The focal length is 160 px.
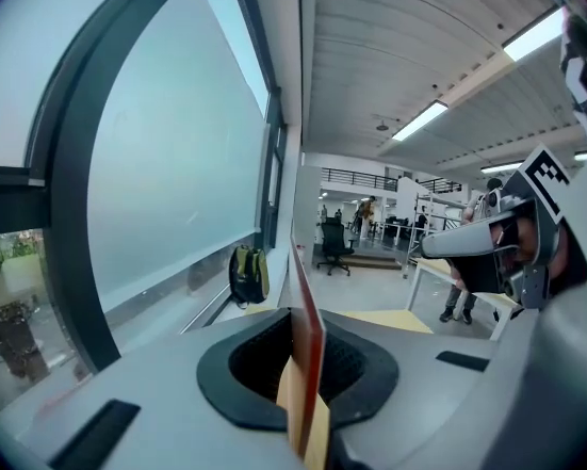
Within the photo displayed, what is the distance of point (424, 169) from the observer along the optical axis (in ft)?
11.47

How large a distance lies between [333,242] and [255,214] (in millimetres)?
1900

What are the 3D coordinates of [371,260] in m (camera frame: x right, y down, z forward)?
(1.815, 0.603, 3.540)

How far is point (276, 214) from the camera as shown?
2.68 metres

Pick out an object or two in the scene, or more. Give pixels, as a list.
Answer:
- card stand (307, 347)

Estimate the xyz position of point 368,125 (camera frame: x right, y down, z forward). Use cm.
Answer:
(141.7, -207.3, 253.6)

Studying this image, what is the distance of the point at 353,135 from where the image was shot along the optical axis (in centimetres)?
304.8

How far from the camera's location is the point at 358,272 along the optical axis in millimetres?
2990

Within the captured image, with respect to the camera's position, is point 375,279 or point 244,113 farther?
point 375,279

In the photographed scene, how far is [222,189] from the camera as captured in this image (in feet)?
3.06

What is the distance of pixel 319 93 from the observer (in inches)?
75.40

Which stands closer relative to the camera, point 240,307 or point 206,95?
point 206,95

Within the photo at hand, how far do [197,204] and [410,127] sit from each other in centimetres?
281.2

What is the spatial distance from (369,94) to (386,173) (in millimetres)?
3280

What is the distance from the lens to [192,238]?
2.282ft

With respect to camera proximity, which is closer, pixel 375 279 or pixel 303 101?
pixel 303 101

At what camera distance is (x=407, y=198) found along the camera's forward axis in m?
4.03

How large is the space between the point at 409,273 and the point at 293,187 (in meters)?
3.06
